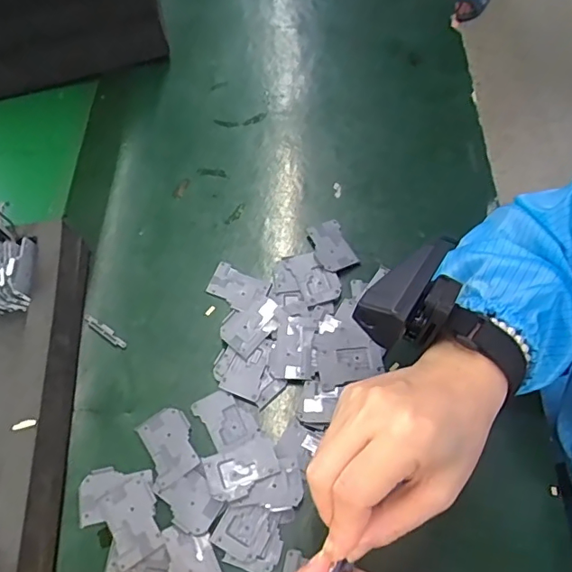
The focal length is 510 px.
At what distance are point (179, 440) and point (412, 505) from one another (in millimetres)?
173

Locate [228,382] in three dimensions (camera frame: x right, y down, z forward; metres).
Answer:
(-0.042, 0.070, 0.370)

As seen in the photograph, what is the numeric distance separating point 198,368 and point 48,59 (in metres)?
0.337

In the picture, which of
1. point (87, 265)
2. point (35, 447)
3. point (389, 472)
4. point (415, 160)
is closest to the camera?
point (389, 472)

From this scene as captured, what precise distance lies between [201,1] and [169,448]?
43.2cm

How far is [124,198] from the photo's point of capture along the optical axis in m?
0.442

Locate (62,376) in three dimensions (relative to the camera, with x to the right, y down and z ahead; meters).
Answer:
(-0.153, 0.062, 0.347)

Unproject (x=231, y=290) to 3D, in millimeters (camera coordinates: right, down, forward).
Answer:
(-44, 3, 406)

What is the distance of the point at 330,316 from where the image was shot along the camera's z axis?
0.391 metres

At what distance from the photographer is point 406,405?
23.8 cm

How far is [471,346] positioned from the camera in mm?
284

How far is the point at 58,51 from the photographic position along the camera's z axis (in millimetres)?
475

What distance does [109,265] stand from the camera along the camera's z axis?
1.363ft

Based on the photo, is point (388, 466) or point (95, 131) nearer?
point (388, 466)

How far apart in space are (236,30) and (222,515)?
43.6 cm

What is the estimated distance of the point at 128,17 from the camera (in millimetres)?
446

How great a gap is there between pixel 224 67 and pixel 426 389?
0.378 meters

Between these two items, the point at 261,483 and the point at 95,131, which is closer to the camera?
the point at 261,483

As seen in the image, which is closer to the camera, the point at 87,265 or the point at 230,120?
the point at 87,265

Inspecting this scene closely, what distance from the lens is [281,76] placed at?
1.601 feet

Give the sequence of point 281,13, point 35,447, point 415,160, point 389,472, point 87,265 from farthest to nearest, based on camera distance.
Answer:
point 281,13 → point 415,160 → point 87,265 → point 35,447 → point 389,472

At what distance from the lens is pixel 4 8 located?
1.428 ft

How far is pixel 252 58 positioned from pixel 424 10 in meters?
0.167
